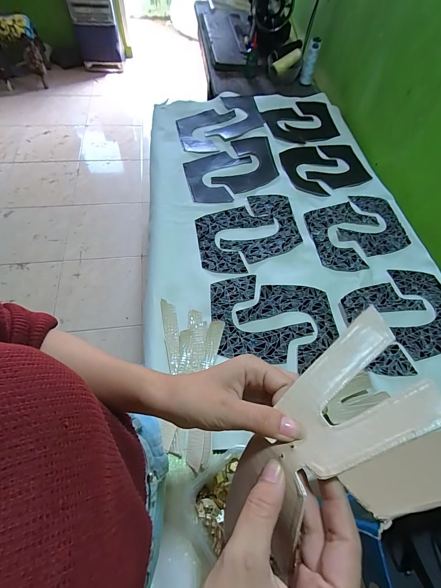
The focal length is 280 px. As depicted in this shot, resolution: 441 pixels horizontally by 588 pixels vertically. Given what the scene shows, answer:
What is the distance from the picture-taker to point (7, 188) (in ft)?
5.367

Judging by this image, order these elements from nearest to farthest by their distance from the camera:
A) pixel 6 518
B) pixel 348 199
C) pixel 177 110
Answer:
pixel 6 518, pixel 348 199, pixel 177 110

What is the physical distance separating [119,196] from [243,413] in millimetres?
1760

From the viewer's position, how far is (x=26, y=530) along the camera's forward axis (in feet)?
0.439

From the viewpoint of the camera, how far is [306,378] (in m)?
0.208

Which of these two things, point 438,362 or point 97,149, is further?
point 97,149

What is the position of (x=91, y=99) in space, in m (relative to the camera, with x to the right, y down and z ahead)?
(-0.942, -1.422, 2.044)

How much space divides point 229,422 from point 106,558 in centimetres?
10.4

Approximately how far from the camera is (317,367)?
21.1cm

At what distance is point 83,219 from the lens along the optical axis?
1.585m

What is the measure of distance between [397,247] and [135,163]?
5.524ft

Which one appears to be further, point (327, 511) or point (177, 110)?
point (177, 110)

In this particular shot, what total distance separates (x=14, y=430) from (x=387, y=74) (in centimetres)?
104.1

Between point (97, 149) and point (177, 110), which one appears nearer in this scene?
point (177, 110)

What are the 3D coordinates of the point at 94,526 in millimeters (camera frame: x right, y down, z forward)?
(-73, 135, 163)

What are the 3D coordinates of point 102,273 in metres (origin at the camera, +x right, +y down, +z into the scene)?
(-0.597, -0.102, 1.413)

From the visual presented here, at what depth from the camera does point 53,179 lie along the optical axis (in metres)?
1.700

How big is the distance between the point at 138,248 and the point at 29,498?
1455mm

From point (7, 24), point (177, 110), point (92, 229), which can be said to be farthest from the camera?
point (7, 24)

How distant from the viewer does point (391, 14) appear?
0.690 m

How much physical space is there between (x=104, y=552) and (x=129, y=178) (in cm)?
191.3

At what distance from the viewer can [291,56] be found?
0.945 m

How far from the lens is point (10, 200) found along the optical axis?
159.1cm
